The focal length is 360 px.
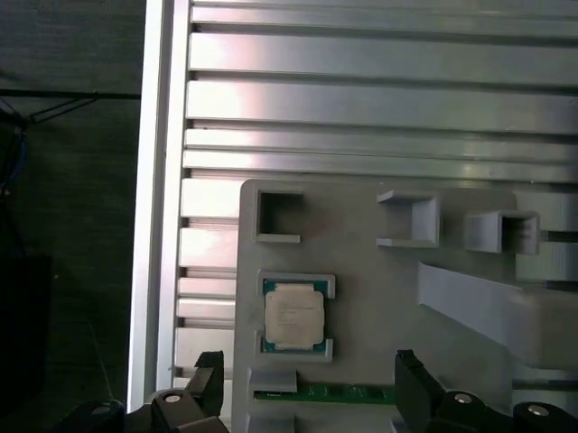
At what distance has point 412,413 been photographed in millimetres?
118

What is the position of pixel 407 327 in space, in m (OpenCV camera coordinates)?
(0.094, 0.084, 0.278)

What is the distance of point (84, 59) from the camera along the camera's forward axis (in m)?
1.166

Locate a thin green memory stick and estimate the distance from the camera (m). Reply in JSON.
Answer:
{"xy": [348, 393], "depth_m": 0.263}

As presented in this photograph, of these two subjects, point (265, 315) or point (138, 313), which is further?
point (138, 313)

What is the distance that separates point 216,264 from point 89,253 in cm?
102.4

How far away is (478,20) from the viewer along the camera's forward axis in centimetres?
29.1

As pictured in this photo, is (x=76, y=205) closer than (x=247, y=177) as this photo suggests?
No

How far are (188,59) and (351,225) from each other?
19.0 cm

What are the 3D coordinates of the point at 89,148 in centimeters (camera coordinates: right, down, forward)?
(-63.9, -23.3, 115.1)

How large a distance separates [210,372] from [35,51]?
145.2 cm

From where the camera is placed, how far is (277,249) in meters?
0.280

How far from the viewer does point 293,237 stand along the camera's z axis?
0.242 m

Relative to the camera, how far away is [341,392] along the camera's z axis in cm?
26.4

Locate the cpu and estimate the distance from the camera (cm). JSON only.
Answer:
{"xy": [295, 316], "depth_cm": 26.3}

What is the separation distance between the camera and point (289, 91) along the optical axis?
11.42 inches

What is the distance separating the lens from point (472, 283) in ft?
0.661

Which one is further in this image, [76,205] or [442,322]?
[76,205]

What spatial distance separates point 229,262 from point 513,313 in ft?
0.646
